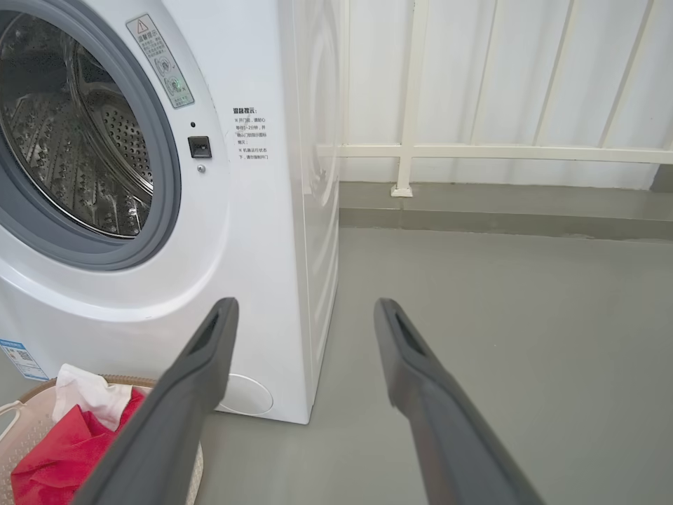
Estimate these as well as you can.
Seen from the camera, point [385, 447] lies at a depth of fifty-six centimetres.
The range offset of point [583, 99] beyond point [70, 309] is sixty-six centimetres.
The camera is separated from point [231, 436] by fifty-six centimetres.
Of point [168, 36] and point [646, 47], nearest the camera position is point [168, 36].
